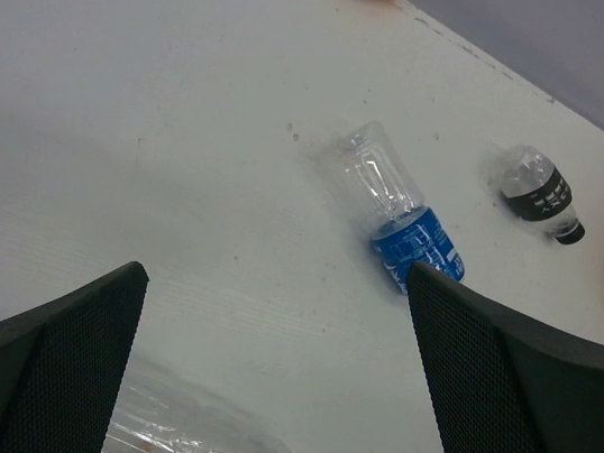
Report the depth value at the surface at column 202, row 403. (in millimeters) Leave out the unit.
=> 332
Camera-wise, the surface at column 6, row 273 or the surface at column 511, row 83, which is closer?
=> surface at column 6, row 273
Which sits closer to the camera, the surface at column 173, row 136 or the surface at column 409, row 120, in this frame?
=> surface at column 173, row 136
